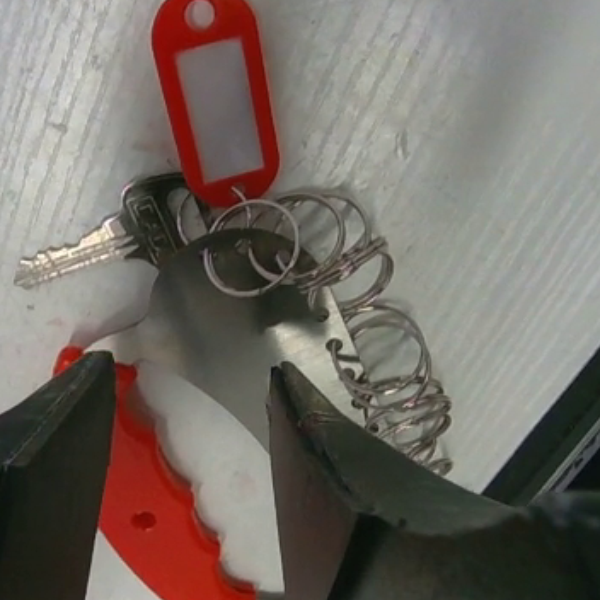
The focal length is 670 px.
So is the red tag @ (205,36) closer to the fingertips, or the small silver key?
the small silver key
